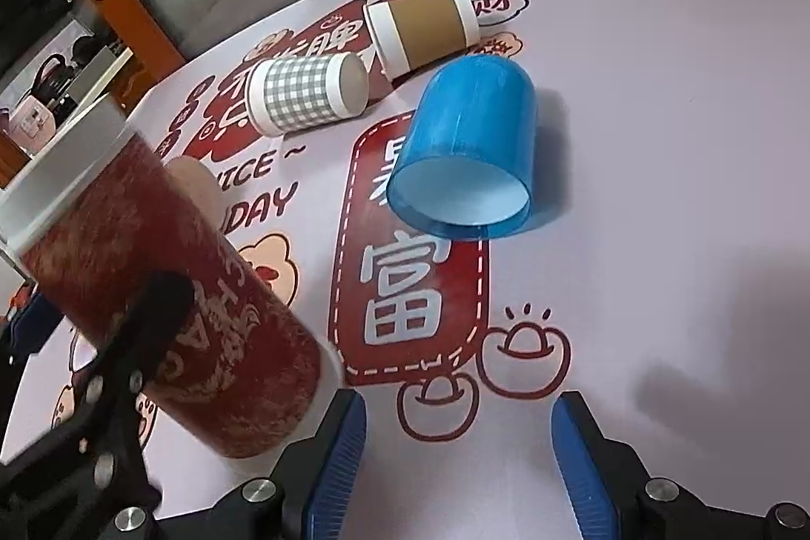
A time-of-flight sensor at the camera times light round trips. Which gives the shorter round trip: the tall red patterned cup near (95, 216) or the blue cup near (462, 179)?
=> the tall red patterned cup
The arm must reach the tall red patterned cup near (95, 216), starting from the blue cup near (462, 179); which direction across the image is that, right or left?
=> left
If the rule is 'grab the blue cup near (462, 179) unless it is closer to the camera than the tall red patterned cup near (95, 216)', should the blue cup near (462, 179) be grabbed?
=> yes
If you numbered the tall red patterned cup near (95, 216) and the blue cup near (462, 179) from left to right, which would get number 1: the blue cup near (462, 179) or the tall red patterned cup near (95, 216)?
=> the tall red patterned cup
